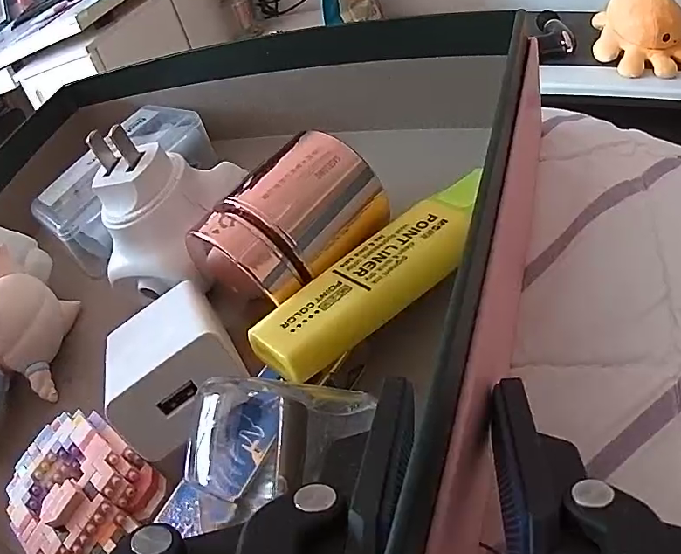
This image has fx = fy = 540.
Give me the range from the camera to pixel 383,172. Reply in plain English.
The depth is 22.2 cm.
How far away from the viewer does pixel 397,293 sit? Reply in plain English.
The depth is 14.3 cm.
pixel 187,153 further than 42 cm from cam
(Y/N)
N
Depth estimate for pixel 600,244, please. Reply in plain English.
It's roughly 16.2 cm from the lens.
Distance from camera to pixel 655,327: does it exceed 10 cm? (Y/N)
Y
